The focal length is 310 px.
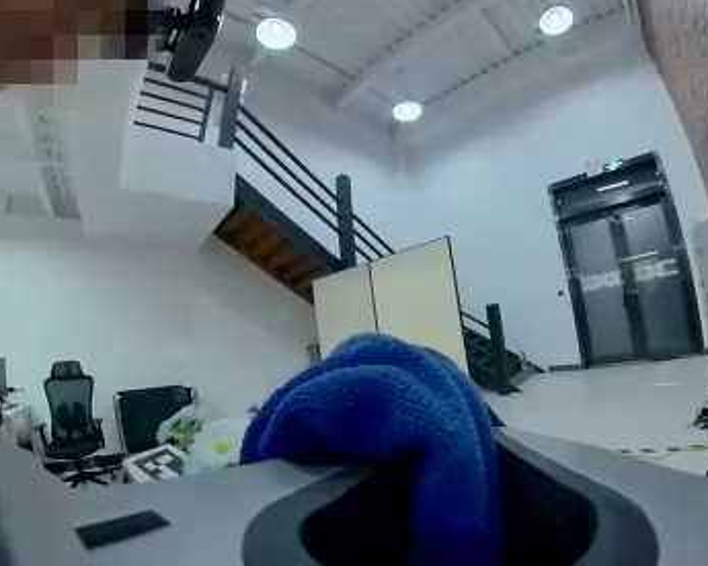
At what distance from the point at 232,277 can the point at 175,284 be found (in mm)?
811

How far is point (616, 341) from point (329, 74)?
7.47 metres

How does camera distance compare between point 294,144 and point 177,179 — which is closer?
point 177,179

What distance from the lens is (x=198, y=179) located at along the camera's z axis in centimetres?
318.1

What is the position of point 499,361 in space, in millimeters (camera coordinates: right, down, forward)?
(2086, 1195, 4133)

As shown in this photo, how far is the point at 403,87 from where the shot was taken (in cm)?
614.0

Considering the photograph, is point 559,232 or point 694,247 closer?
point 694,247

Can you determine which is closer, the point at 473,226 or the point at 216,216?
the point at 216,216

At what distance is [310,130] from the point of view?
5902mm

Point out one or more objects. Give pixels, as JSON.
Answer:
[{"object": "blue cloth", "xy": [397, 441]}]

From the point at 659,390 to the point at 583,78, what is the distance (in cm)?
545.0

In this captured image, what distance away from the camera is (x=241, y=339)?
4.61m

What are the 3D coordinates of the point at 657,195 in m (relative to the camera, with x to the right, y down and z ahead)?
(4.617, -1.449, 3.225)

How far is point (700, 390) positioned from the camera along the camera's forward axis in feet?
5.84

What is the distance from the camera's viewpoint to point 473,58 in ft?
16.96

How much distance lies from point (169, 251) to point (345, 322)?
2.69 metres

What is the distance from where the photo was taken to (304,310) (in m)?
5.29

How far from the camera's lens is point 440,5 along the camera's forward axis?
4122 millimetres
